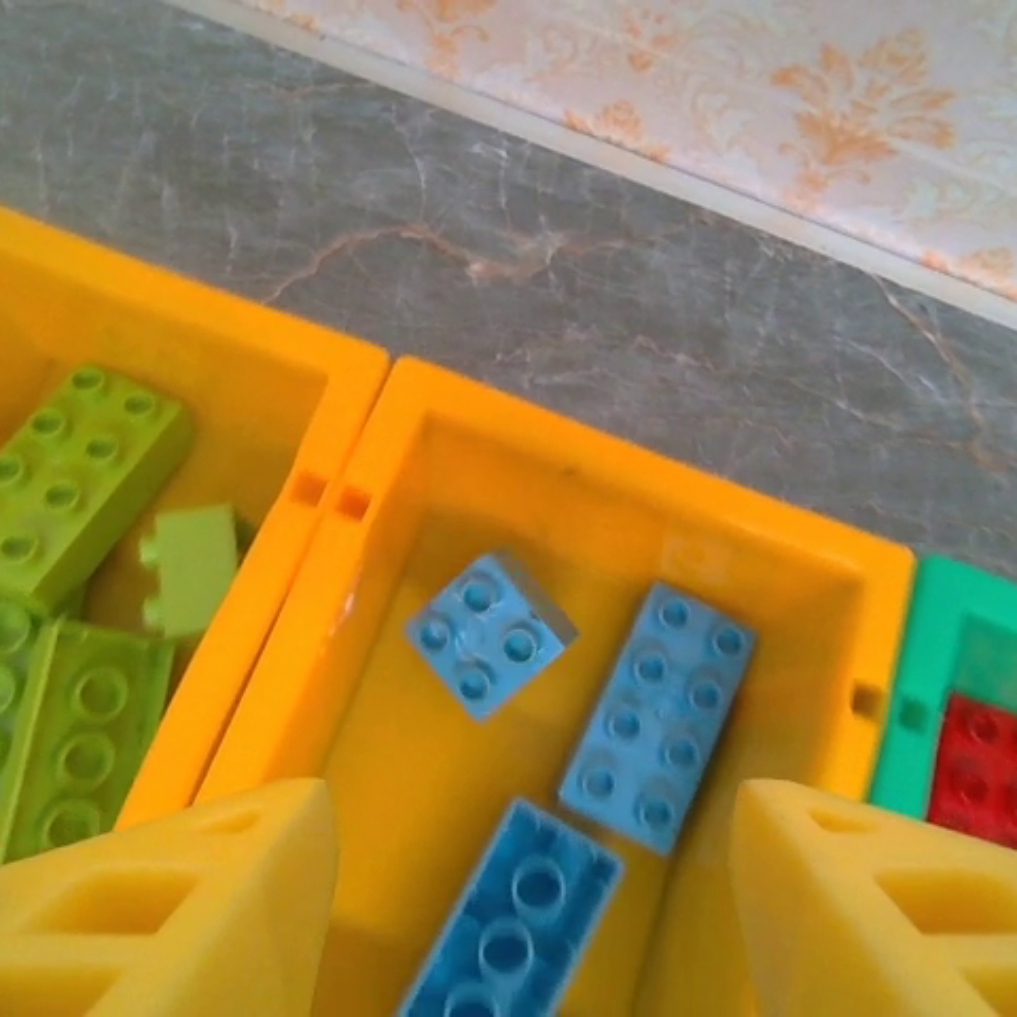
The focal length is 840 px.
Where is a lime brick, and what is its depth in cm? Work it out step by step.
Position in the image: (68, 486)
Edge pixels: (13, 438), (120, 537)
Span in the image = sqrt((120 - 13)^2 + (537 - 438)^2) = 146 px
Physical span: about 3.6 cm
Depth = focal length * physical span / span in the image = 840 * 3.6 / 146 = 20.7 cm
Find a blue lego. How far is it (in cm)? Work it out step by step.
Position in the image: (515, 937)
Edge pixels: (458, 904), (573, 967)
Span in the image = sqrt((573 - 458)^2 + (967 - 904)^2) = 131 px
Physical span: about 3.1 cm
Depth = focal length * physical span / span in the image = 840 * 3.1 / 131 = 19.9 cm
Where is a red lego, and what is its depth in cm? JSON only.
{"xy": [994, 757], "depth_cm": 22.2}
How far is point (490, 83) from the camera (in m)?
0.305
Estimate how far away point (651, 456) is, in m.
0.177
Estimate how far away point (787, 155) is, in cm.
28.8
